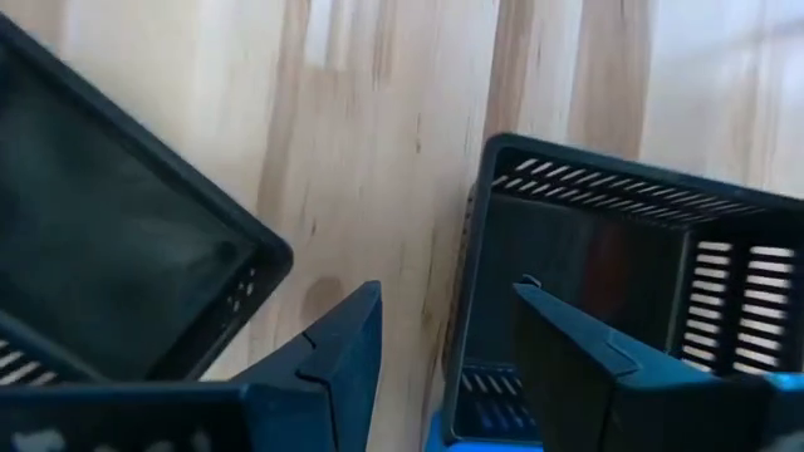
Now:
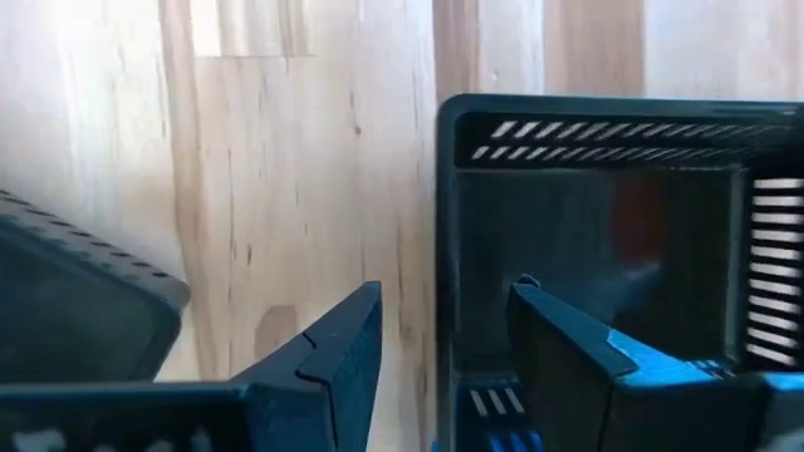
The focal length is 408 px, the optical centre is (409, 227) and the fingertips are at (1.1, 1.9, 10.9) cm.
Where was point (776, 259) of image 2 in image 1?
[708, 305]
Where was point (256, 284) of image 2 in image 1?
[314, 254]
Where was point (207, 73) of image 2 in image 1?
[310, 80]
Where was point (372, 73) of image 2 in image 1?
[437, 106]
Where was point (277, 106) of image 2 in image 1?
[359, 117]
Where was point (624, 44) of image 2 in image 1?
[629, 121]
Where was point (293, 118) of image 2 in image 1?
[370, 130]
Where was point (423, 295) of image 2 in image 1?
[445, 289]
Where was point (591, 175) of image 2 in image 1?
[577, 214]
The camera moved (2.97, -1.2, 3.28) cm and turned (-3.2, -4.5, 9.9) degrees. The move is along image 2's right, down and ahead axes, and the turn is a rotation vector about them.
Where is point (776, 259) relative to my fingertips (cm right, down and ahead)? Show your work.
Same point in image 1: (708, 305)
Lens distortion: small
Corrected for the turn = (708, 305) rotated by (3.2, 4.5, -9.9) degrees = (766, 228)
Disparity in y = 228 - 259 = -31 px
Pixels from centre = 228 - 227 = 1 px
Depth = (focal length * move down - pixels from centre * move ahead) / disparity = (408 * (-1.2) - 1 * 3.28) / (-31) = (-489.6 - 3.28) / (-31) = -492.88 / (-31) = 15.9 cm
Right of the camera: about 14.5 cm
Down from the camera: about 1.2 cm
From the fingertips = (right, down, depth) - fingertips = (14.5, 1.2, 15.9) - (1.1, 1.9, 10.9) = (13.4, -0.7, 5.0) cm
Between the fingers? no
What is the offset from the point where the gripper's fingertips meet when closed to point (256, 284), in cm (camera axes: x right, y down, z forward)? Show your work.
Same point in image 1: (314, 254)
Lens distortion: small
Corrected for the turn = (314, 254) rotated by (3.2, 4.5, -9.9) degrees = (351, 244)
Disparity in x = 351 - 256 = 95 px
Pixels from centre = 351 - 409 = -58 px
Depth = (focal length * move right - pixels from centre * move ahead) / disparity = (408 * 2.97 - (-58) * 3.28) / 95 = (1211.76 - (-190.24)) / 95 = 1402 / 95 = 14.8 cm
Right of the camera = (x - centre x) * depth / focal length = (256 - 409) * 14.8 / 408 = -5.5 cm
Down from the camera = (y - centre y) * depth / focal length = (284 - 227) * 14.8 / 408 = 2.1 cm
From the fingertips = (right, down, depth) - fingertips = (-5.5, 2.1, 14.8) - (1.1, 1.9, 10.9) = (-6.6, 0.2, 3.9) cm
Between the fingers? no
